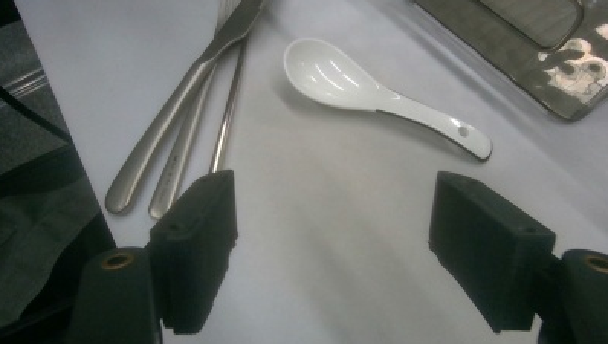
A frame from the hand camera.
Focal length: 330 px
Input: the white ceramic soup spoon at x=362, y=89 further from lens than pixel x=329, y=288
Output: yes
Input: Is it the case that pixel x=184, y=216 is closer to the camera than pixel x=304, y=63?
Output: yes
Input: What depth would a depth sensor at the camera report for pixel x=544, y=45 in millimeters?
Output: 180 millimeters
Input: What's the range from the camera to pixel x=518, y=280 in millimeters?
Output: 67 millimeters
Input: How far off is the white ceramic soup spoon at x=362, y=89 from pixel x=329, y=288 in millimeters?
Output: 119 millimeters
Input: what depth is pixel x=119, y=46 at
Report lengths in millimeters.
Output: 244 millimeters
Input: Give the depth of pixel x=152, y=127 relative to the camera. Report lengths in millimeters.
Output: 204 millimeters
